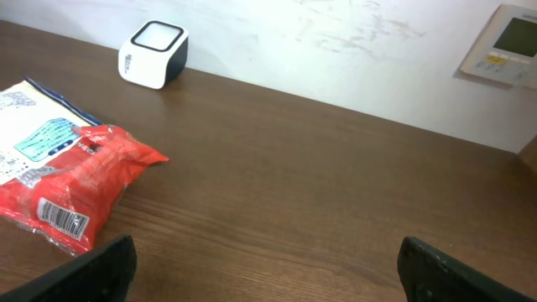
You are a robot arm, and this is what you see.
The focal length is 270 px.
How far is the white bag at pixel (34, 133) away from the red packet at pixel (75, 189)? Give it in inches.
approximately 4.7 inches
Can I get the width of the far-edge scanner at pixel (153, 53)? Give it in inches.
approximately 4.6 inches
